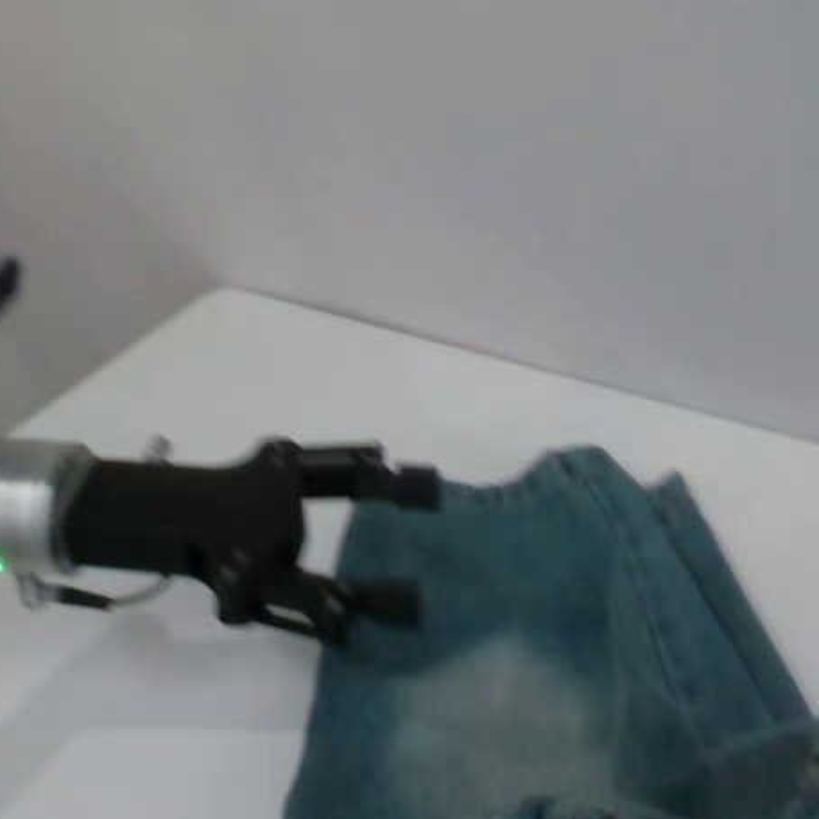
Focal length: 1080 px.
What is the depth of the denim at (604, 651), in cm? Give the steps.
Physical size ≈ 21.5 cm
Edge pixels: (323, 654), (775, 650)
Size in the image = √((775 − 323)² + (654 − 650)²) = 452 px
Distance from the camera = focal length × physical size / size in the image = 1080 × 21.5 / 452 = 51.4 cm
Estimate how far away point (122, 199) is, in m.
1.061
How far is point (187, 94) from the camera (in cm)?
84.5
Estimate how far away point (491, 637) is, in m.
0.543
